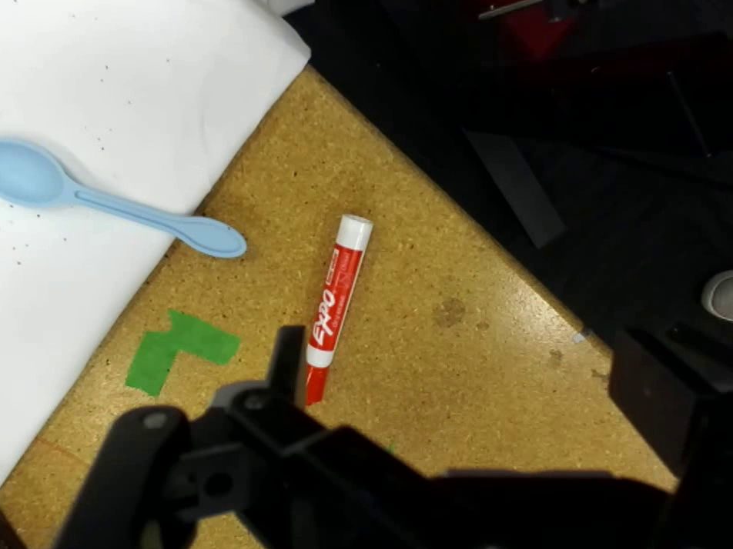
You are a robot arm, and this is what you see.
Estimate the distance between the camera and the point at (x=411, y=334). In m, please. The depth is 0.35 meters.
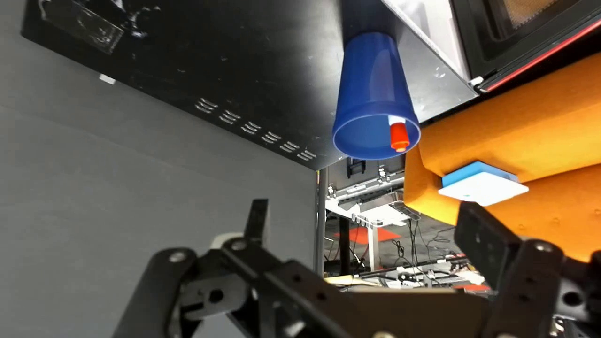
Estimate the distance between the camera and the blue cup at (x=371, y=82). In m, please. The depth is 0.33 meters.
